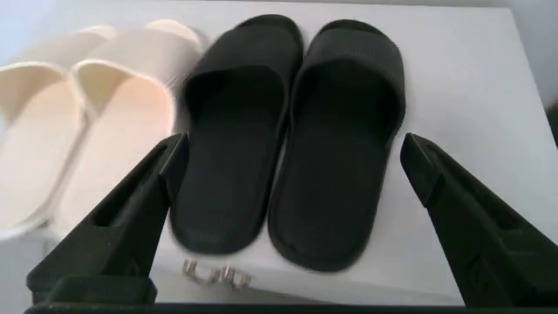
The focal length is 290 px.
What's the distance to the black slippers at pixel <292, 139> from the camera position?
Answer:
0.279 m.
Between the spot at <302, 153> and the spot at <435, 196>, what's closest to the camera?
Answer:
The spot at <435, 196>.
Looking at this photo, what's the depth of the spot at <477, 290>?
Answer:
0.079 m.
